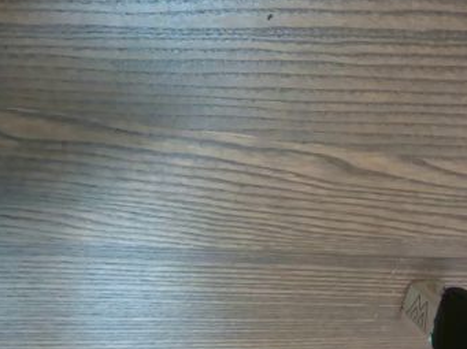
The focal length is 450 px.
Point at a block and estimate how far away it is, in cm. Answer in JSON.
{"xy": [419, 308], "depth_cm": 32.6}
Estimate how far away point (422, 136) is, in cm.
28.5
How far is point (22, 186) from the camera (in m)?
0.23
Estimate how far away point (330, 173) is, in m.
0.28
